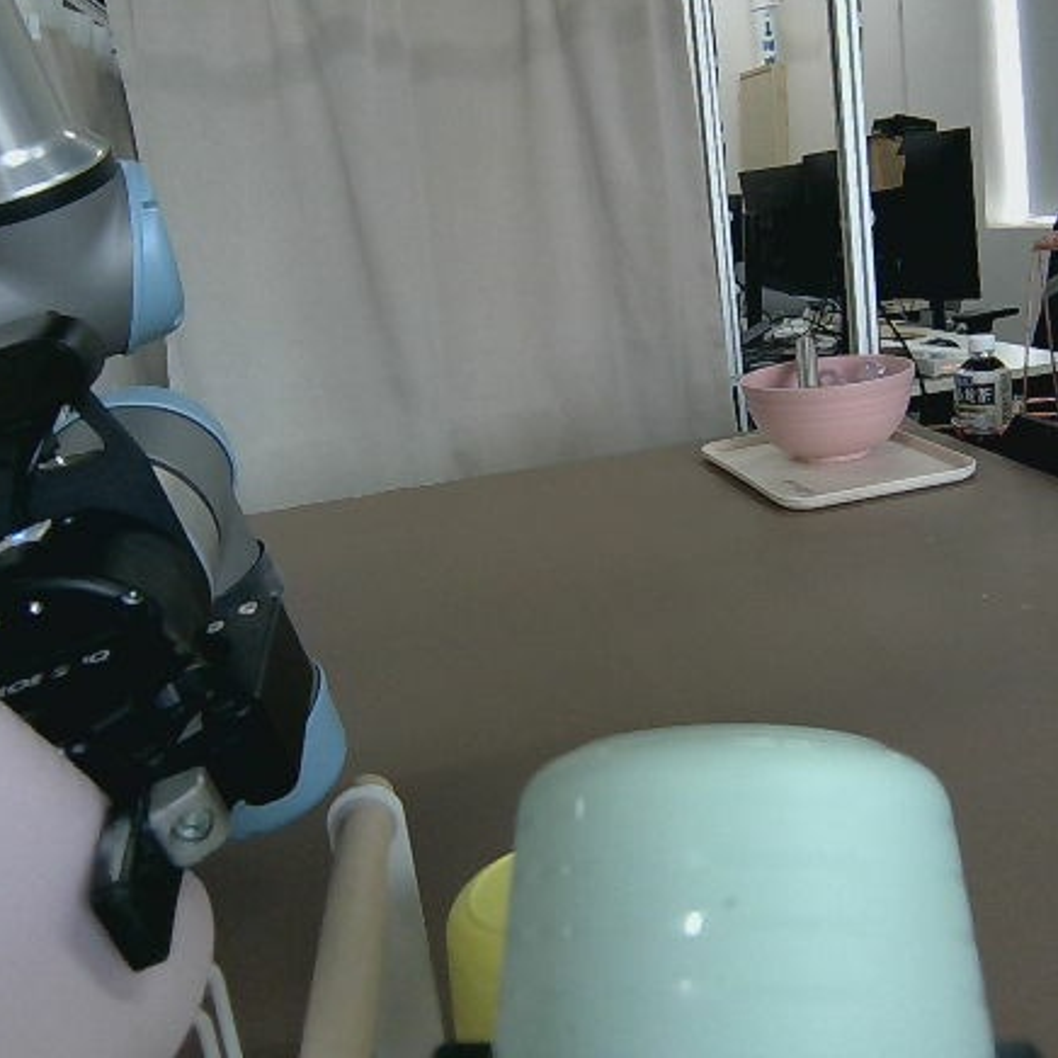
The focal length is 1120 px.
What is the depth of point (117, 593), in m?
0.324
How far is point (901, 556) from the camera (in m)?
0.941
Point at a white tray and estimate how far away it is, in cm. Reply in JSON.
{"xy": [901, 464], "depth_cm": 119.7}
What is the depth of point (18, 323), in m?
0.354
